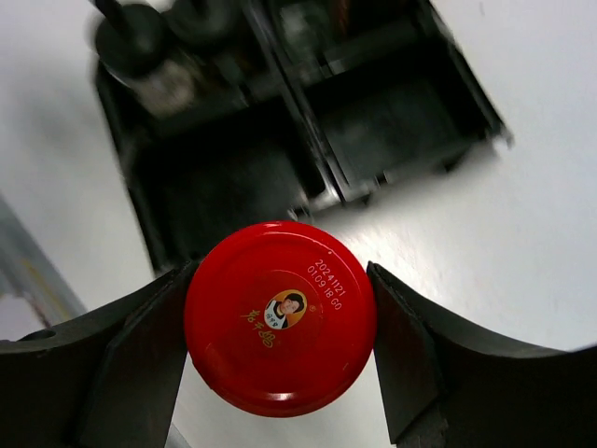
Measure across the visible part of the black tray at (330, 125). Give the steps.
Real size ~ 32.7 cm
Edge pixels: (122, 167), (453, 46)
Size in the image = sqrt((453 - 122)**2 + (167 - 46)**2) = 352 px
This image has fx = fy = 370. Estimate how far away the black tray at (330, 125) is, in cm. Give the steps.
Distance = focal length * real size / size in the image = 370 * 32.7 / 352 = 34.4 cm
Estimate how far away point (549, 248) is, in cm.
35.2
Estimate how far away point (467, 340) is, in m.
0.072
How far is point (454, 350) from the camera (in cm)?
6.4
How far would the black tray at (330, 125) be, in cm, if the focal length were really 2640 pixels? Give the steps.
Distance = focal length * real size / size in the image = 2640 * 32.7 / 352 = 245.3 cm
